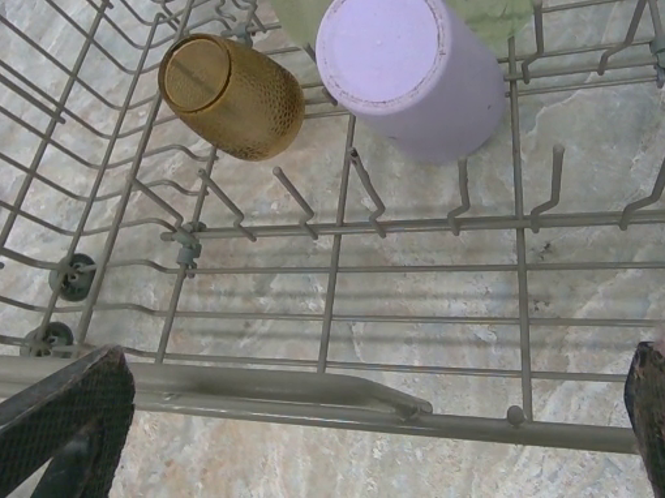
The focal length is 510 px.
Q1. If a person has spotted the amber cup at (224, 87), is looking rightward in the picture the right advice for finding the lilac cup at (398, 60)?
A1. yes

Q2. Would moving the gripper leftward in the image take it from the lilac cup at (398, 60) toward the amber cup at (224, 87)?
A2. yes

